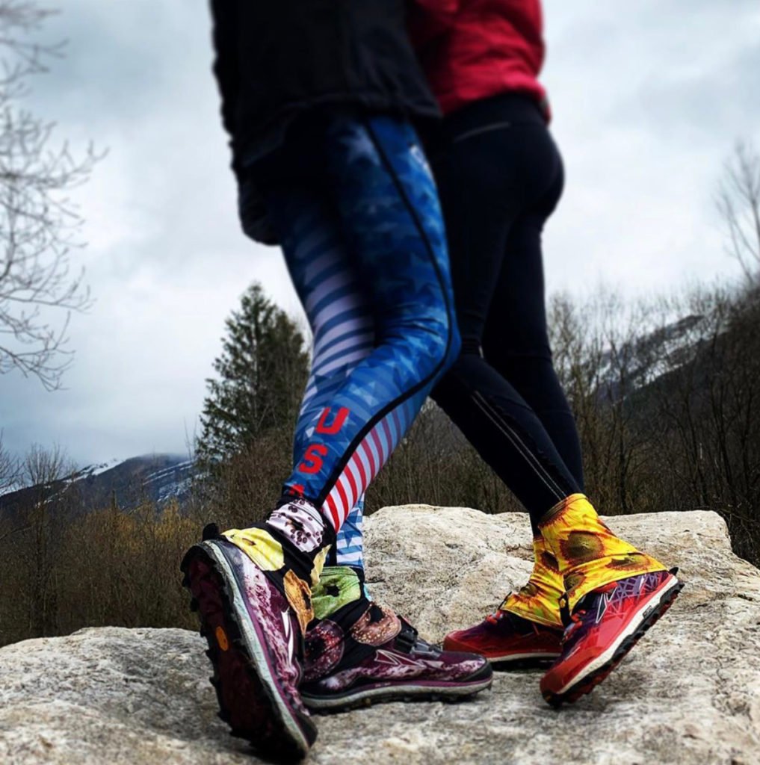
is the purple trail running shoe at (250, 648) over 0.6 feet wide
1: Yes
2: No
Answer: 2
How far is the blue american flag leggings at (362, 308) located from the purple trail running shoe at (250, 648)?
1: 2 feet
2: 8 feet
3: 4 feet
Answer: 1
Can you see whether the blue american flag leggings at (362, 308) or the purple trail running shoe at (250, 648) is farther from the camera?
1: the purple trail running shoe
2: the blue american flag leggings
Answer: 2
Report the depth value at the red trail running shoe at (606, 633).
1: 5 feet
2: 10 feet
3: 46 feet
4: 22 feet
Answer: 1
